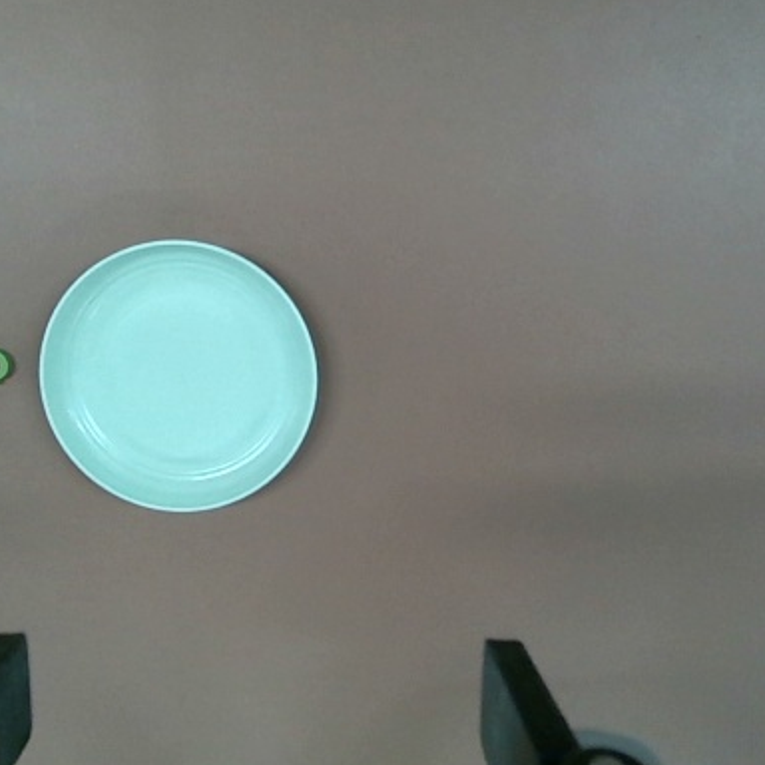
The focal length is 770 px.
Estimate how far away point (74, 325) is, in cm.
55.4
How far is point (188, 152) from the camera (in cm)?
54.4
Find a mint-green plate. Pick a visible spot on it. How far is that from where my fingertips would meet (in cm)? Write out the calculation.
Where the fingertips would meet: at (263, 656), depth ~ 16.4 cm
Mint-green plate: at (178, 367), depth ~ 57.1 cm
Forward = object depth - fingertip depth = 57.1 - 16.4 = 40.7 cm
Right of the fingertips ~ -8.9 cm
Down from the fingertips ~ -6.6 cm
Distance = sqrt(forward**2 + right**2 + down**2) = sqrt(40.7**2 + (-8.9)**2 + (-6.6)**2) = 42.2 cm
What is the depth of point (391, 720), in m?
0.634
